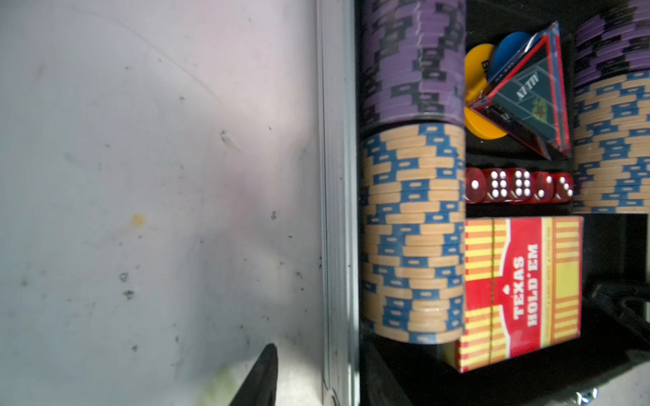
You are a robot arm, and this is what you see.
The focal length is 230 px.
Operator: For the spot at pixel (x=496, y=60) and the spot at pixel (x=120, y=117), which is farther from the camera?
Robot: Of the two, the spot at pixel (x=496, y=60) and the spot at pixel (x=120, y=117), the farther is the spot at pixel (x=496, y=60).
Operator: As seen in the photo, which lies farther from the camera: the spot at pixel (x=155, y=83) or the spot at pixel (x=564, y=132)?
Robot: Of the spot at pixel (x=155, y=83) and the spot at pixel (x=564, y=132), the one with the larger depth is the spot at pixel (x=564, y=132).
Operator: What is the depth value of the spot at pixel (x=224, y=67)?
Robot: The spot at pixel (x=224, y=67) sits 3.7 inches from the camera.
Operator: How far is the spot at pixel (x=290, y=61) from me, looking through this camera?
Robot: Looking through the camera, the spot at pixel (x=290, y=61) is about 4.0 inches away.
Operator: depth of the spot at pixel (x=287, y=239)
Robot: The spot at pixel (x=287, y=239) lies at roughly 4.0 inches from the camera.
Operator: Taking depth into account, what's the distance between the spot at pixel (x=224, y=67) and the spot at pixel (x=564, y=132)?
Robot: From the spot at pixel (x=224, y=67) to the spot at pixel (x=564, y=132) it is 6.5 inches.
